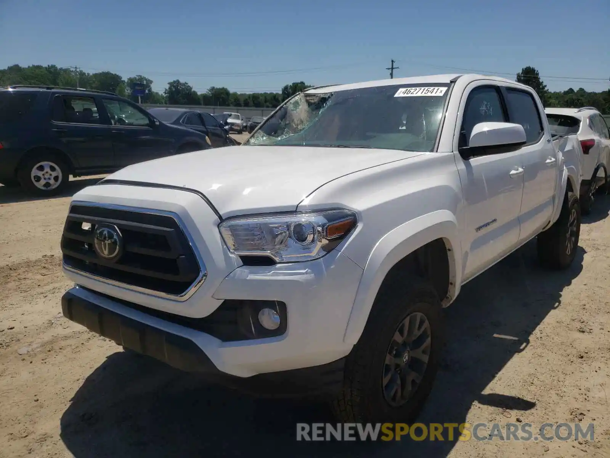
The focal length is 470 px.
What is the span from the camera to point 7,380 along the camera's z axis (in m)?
3.03

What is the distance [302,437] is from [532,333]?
2.24 meters

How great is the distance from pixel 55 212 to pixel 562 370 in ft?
23.4

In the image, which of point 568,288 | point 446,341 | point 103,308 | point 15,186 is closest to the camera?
point 103,308

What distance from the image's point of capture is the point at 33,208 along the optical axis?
25.0 feet

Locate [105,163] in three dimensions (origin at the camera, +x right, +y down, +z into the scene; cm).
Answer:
(-399, -131, 938)

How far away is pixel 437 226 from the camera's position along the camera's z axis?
8.31 feet

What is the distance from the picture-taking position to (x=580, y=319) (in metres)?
4.02

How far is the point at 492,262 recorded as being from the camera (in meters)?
3.56

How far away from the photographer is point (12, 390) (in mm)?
2922

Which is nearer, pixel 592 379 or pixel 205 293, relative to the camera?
pixel 205 293

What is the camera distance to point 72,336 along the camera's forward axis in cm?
361

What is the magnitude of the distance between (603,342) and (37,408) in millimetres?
3958

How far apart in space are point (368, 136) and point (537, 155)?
1.76m

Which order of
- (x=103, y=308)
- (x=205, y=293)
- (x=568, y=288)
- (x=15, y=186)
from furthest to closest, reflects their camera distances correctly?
1. (x=15, y=186)
2. (x=568, y=288)
3. (x=103, y=308)
4. (x=205, y=293)

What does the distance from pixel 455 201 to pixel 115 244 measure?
1878 millimetres

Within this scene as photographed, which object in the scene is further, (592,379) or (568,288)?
(568,288)

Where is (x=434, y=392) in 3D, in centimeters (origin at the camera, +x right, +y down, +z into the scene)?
(81, 103, 296)

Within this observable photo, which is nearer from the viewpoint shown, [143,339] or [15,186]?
[143,339]

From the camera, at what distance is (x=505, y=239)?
354 cm

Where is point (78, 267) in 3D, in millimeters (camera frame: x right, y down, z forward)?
(-1231, 209, 2559)

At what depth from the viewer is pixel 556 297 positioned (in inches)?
178

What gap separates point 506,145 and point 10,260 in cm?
506
